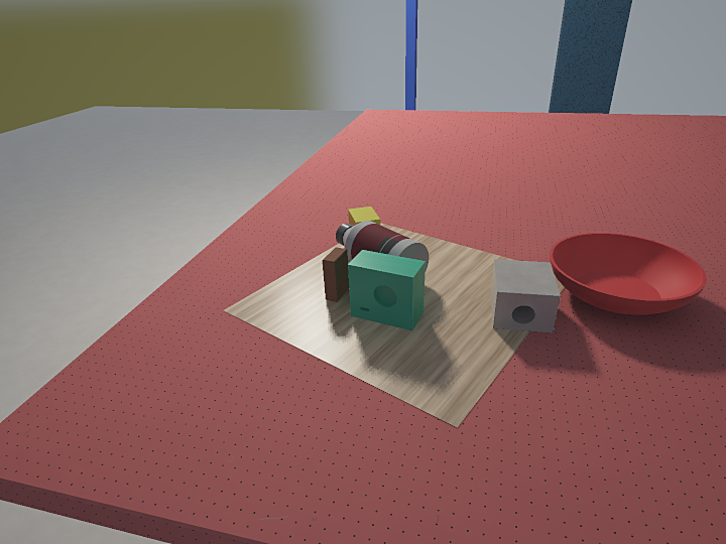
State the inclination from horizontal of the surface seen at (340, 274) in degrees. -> 90
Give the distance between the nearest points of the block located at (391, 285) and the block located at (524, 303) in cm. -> 7.4
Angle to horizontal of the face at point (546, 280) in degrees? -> 0
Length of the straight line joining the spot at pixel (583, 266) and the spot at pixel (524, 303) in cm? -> 15.8
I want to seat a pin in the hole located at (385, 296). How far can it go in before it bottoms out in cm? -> 0.8
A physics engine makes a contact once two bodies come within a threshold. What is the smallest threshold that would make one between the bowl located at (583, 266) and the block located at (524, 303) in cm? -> 0.4
